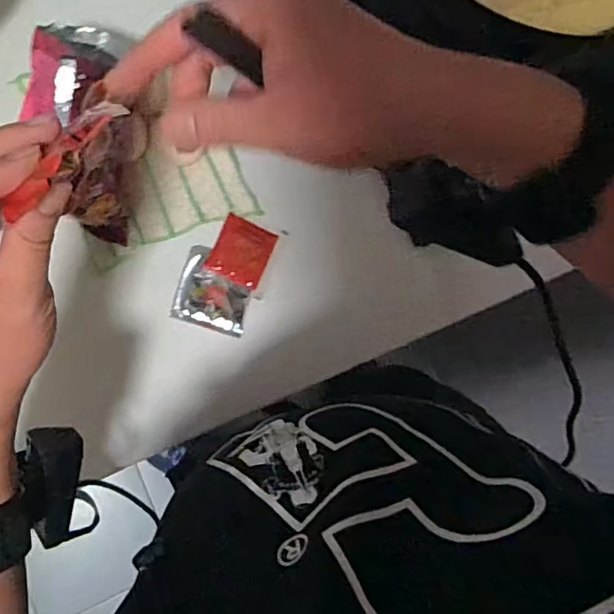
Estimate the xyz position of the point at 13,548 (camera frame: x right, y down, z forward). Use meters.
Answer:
(-0.162, 0.132, 0.296)

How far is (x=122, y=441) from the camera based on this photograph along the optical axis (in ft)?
1.724

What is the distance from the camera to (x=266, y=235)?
23.24 inches

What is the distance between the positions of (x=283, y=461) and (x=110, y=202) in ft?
0.919

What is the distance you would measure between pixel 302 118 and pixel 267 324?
14.21 inches

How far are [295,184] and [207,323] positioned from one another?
0.547 feet

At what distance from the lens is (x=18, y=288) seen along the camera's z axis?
0.241 metres

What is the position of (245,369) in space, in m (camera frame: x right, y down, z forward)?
(-0.068, 0.061, 0.578)

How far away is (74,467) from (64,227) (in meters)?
0.257

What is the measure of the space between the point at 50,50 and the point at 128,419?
330 millimetres

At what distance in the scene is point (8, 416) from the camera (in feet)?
0.911

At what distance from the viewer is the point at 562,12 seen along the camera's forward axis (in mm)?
579

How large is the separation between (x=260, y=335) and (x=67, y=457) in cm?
27.1

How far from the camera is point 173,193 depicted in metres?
0.568

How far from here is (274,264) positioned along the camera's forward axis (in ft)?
1.954

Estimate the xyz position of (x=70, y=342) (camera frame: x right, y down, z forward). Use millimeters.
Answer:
(-224, 33, 512)

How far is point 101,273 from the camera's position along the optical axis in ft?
1.745

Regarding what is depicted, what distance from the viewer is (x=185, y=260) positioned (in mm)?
566
